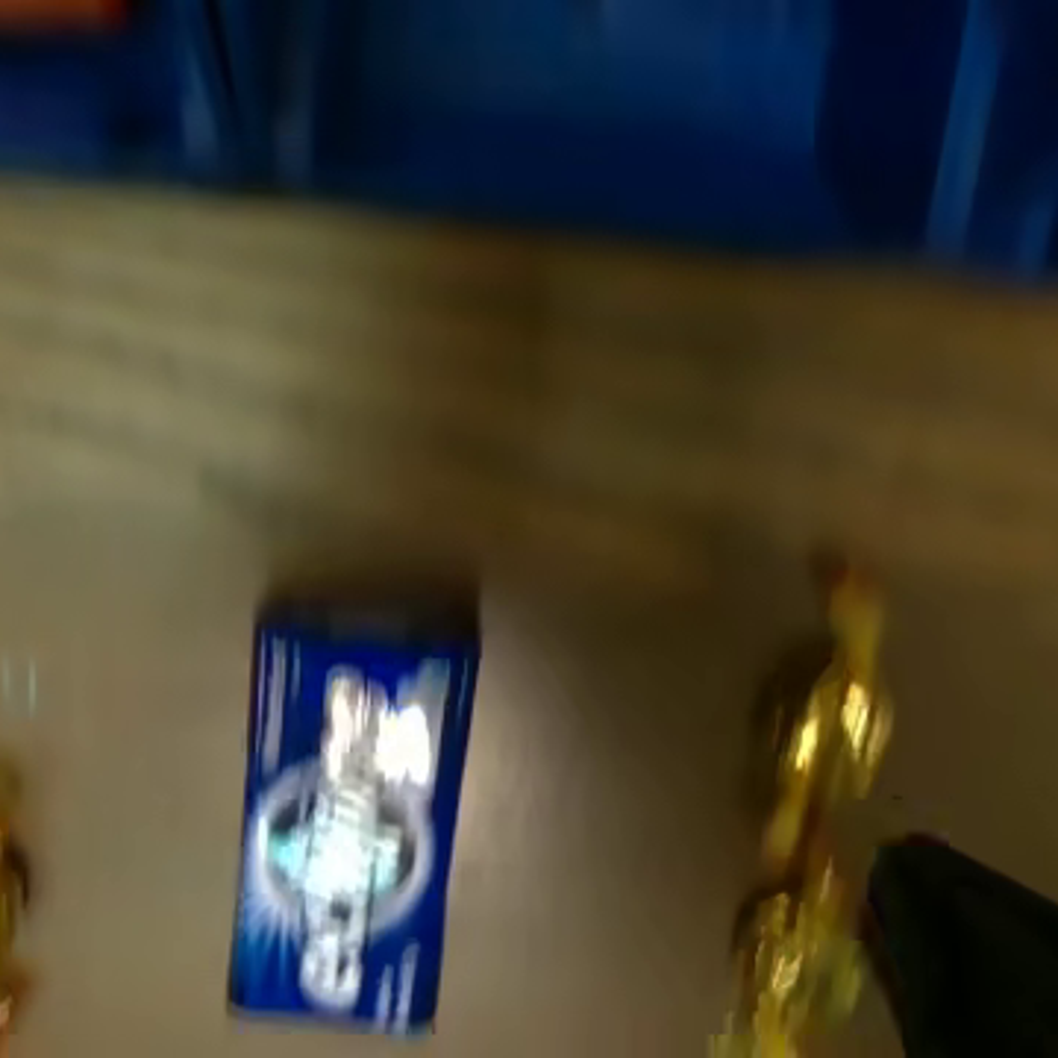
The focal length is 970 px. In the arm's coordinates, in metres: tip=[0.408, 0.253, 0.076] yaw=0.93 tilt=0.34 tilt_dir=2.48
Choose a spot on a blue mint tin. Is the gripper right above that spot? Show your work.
Blue mint tin: pixel (362, 662)
Where the gripper would land: (429, 660)
Error right in the image ~ -0.012 m
Error up in the image ~ -0.001 m
Image right, in the arm's axes = (cos(yaw), sin(yaw)) = (cos(0.93), sin(0.93)) = (0.598, 0.802)
Image up, in the arm's axes = (-sin(yaw), cos(yaw)) = (-0.802, 0.598)
Move = error right * image right + error up * image up = -0.012 * (0.598, 0.802) + (-0.001) * (-0.802, 0.598) = (-0.006, -0.010) m
Goal = tip + move = (0.408, 0.253) + (-0.006, -0.010) = (0.402, 0.243) m
Length of the move = sqrt((-0.006)**2 + (-0.010)**2) = 0.012 m
Lined up (within 0.02 m)? 0.012 < 0.02, so yes
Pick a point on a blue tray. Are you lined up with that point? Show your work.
Blue tray: pixel (101, 101)
Where the gripper would land: (429, 660)
Error right in the image ~ -0.052 m
Error up in the image ~ 0.087 m
Image right, in the arm's axes = (cos(yaw), sin(yaw)) = (cos(0.93), sin(0.93)) = (0.598, 0.802)
Image up, in the arm's axes = (-sin(yaw), cos(yaw)) = (-0.802, 0.598)
Move = error right * image right + error up * image up = -0.052 * (0.598, 0.802) + 0.087 * (-0.802, 0.598) = (-0.101, 0.010) m
Goal = tip + move = (0.408, 0.253) + (-0.101, 0.010) = (0.307, 0.263) m
Length of the move = sqrt((-0.101)**2 + 0.010**2) = 0.101 m
Lined up (within 0.02 m)? 0.101 >= 0.02, so no
